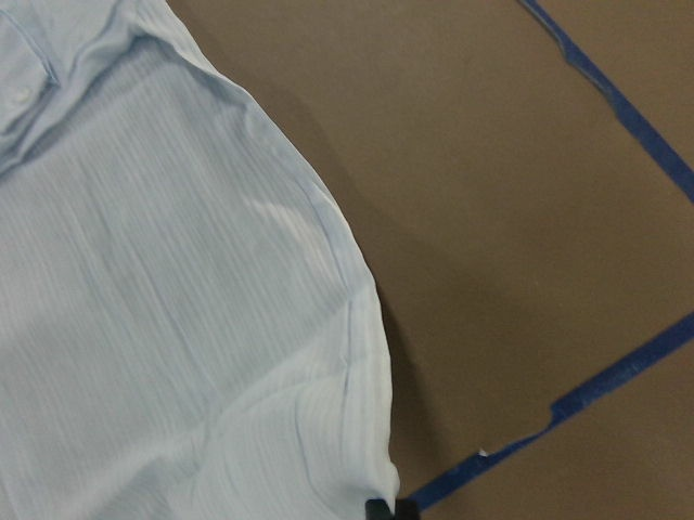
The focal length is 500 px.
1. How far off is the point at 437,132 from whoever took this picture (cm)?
28.3 centimeters
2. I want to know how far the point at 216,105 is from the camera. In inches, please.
12.5 inches
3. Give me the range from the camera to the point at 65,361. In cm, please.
32.5 centimeters
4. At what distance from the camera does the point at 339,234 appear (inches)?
11.2 inches
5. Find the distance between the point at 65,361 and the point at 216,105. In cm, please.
19.2 centimeters
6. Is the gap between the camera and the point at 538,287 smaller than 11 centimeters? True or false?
False
